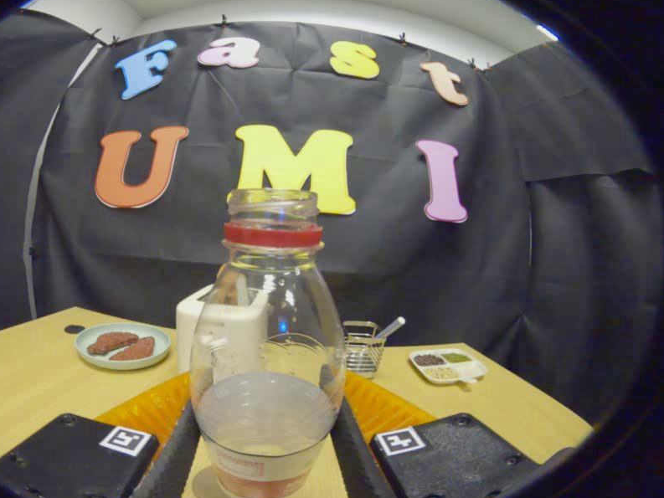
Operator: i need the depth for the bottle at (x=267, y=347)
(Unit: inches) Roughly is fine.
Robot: ~3 inches.
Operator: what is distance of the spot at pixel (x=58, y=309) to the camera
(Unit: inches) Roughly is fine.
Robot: ~22 inches.
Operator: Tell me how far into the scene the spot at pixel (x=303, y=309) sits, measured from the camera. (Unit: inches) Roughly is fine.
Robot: ~3 inches.
